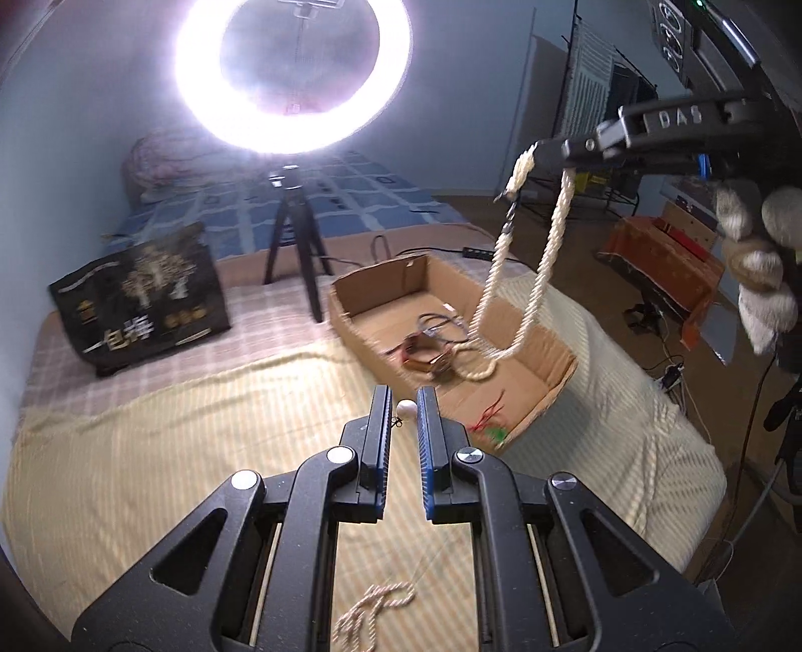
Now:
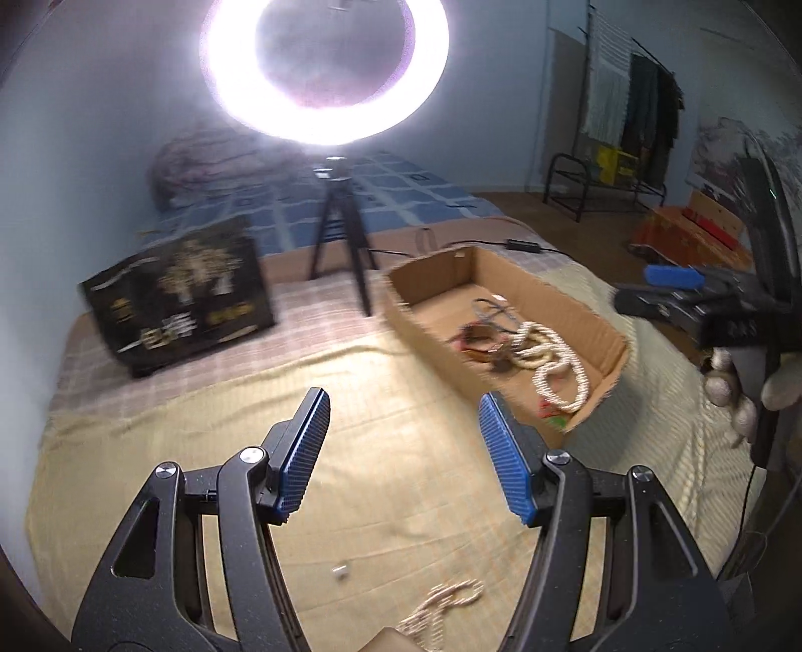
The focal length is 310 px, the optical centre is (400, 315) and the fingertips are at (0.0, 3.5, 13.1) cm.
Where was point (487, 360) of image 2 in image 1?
[429, 370]
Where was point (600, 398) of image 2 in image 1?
[542, 409]
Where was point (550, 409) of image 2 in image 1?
[490, 419]
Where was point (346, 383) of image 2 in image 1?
[293, 388]
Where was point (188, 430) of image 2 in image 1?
[147, 429]
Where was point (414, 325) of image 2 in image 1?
[356, 335]
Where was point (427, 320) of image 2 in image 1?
[372, 329]
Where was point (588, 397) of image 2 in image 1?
[531, 409]
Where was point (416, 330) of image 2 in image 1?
[357, 340]
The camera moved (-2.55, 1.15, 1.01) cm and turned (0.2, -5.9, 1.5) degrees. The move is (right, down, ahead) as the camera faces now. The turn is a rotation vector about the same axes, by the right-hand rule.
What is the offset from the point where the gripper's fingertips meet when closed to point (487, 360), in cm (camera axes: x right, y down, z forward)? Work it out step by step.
Same point in image 1: (429, 370)
Lens distortion: too large to triangulate
Depth ≈ 31.6 cm
Right of the camera ≈ 9.2 cm
Down from the camera ≈ 4.7 cm
From the fingertips = (right, down, depth) - fingertips = (9.2, 4.7, 31.6) - (0.0, 3.5, 13.1) = (9.2, 1.2, 18.5) cm
Would closing now pinch that exact spot? no
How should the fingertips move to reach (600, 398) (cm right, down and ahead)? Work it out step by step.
Same point in image 1: (542, 409)
Lens distortion: too large to triangulate
Depth ≈ 21.7 cm
Right of the camera ≈ 17.0 cm
Down from the camera ≈ 7.1 cm
From the fingertips = (right, down, depth) - fingertips = (17.0, 7.1, 21.7) - (0.0, 3.5, 13.1) = (17.0, 3.6, 8.6) cm
Would closing now pinch that exact spot? no
